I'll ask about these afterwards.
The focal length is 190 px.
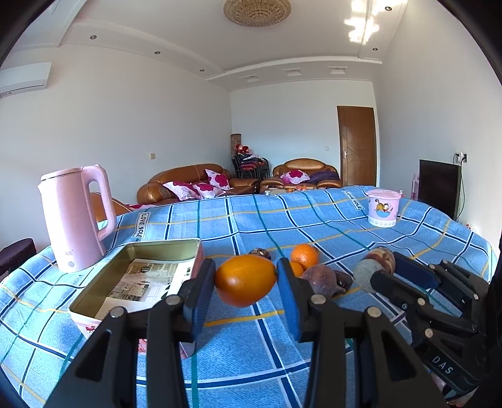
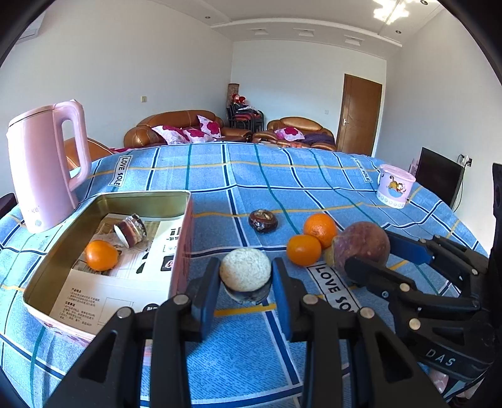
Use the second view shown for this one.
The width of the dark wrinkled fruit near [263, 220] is 0.039 metres.
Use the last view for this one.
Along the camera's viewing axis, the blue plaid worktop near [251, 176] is 0.377 metres out.
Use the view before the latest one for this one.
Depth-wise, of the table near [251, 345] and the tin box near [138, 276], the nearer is the table.
